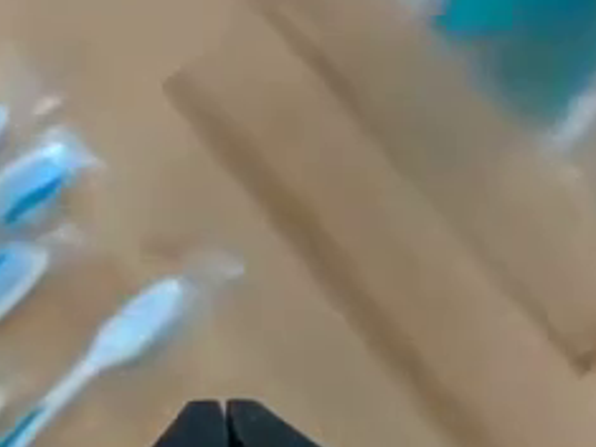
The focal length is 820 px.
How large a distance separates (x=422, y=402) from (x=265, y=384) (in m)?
0.048

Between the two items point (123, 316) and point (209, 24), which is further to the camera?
point (209, 24)

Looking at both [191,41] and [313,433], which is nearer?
[313,433]

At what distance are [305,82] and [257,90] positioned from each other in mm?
16

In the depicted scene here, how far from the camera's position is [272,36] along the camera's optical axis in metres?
0.291

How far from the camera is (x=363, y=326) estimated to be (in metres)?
0.262

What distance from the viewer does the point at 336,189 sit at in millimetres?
275

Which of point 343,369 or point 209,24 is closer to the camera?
point 343,369

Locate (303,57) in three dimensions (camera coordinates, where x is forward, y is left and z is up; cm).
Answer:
(28.9, 0.0, 5.5)

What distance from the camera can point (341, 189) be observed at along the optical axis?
27.5 cm

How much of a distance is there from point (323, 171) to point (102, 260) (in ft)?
0.253

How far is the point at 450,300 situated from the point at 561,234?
41 mm

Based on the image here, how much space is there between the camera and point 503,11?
0.285 meters

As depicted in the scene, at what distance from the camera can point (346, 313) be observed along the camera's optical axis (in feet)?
0.861

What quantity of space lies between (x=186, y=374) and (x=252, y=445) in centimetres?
16.7

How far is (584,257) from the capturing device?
10.82 inches

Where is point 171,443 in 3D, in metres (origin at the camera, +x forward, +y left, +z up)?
(0.088, 0.014, -0.024)

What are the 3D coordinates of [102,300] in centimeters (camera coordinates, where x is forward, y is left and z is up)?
(25.6, 6.2, -2.4)

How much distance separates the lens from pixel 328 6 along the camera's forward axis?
0.295 m

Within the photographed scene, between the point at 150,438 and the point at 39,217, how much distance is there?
3.18 inches

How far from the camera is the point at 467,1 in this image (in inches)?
11.37
